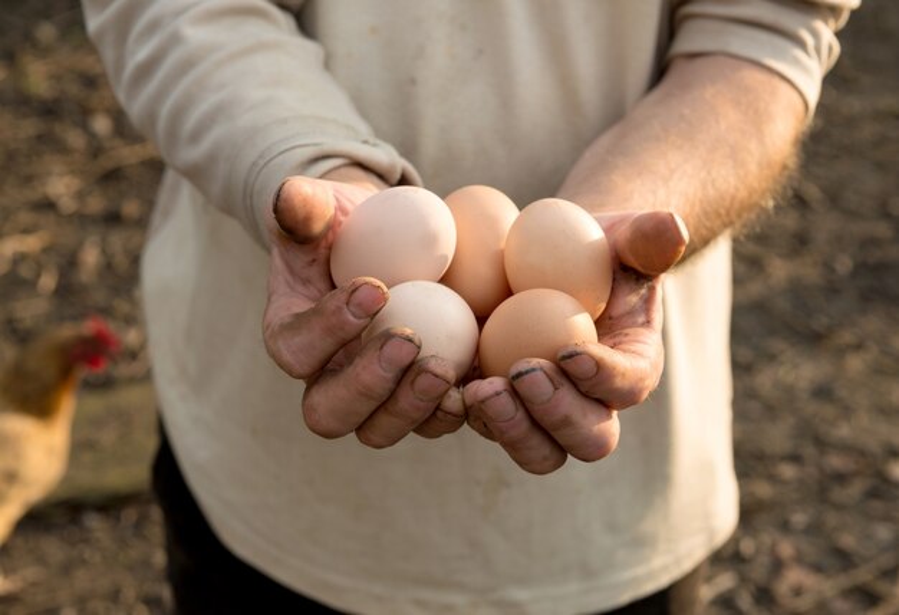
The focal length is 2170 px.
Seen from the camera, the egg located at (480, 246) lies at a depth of ninety-two centimetres.
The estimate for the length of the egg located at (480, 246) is five centimetres.
